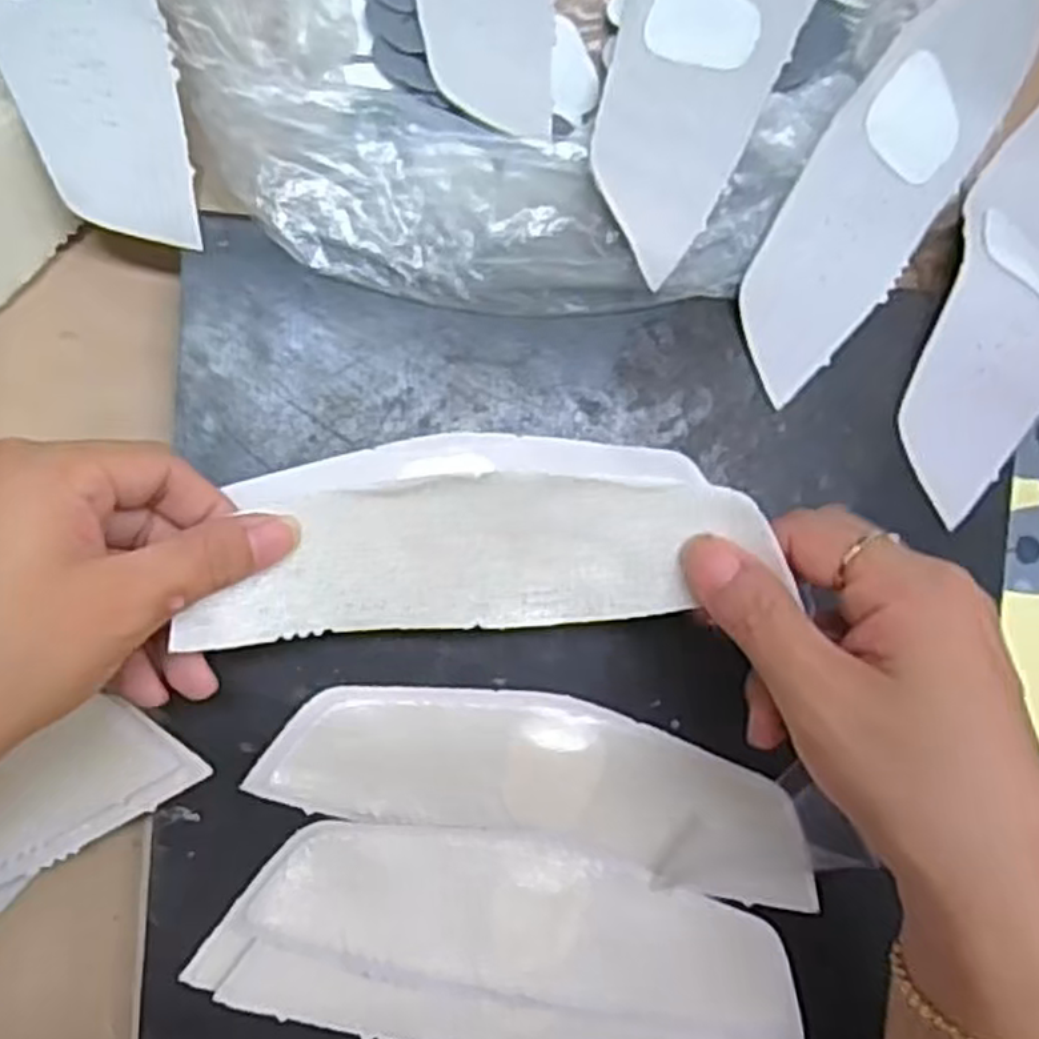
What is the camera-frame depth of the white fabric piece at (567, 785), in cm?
32.6
